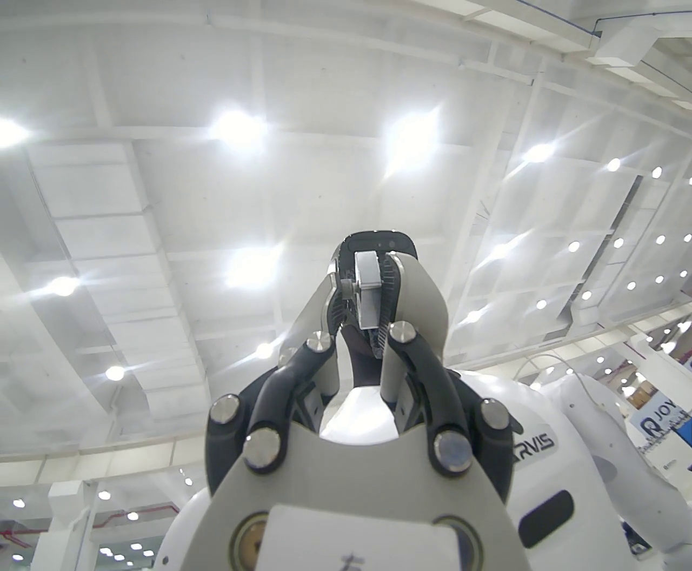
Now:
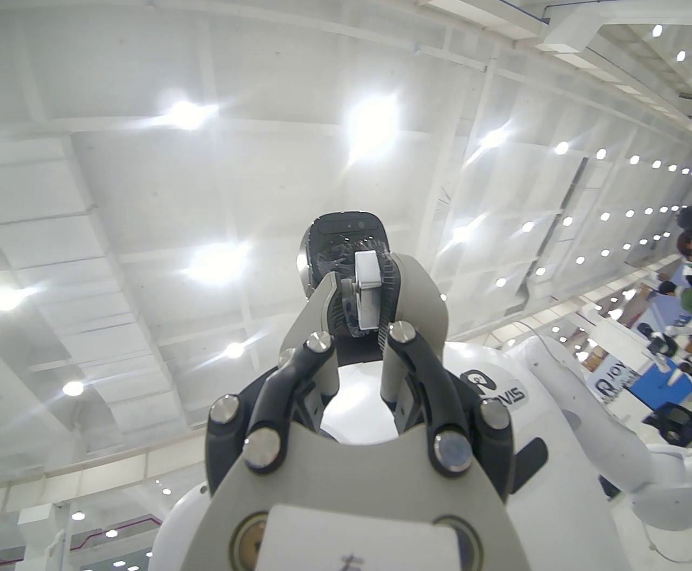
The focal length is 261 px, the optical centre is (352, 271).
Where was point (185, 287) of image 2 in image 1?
[222, 287]
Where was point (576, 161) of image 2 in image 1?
[629, 180]
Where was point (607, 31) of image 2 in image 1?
[663, 45]
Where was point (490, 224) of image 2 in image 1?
[532, 242]
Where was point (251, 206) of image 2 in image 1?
[288, 214]
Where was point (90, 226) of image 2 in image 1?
[143, 225]
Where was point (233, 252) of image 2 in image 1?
[268, 257]
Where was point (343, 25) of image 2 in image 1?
[386, 41]
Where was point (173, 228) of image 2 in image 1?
[216, 232]
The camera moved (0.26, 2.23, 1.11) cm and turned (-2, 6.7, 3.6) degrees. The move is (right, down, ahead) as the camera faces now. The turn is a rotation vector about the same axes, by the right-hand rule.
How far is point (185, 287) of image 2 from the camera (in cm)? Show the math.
In image 1: (222, 287)
Lens distortion: too large to triangulate
Depth ≈ 378.0 cm
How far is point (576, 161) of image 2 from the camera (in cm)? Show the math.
In image 1: (629, 180)
Lens distortion: too large to triangulate
Depth ≈ 461.1 cm
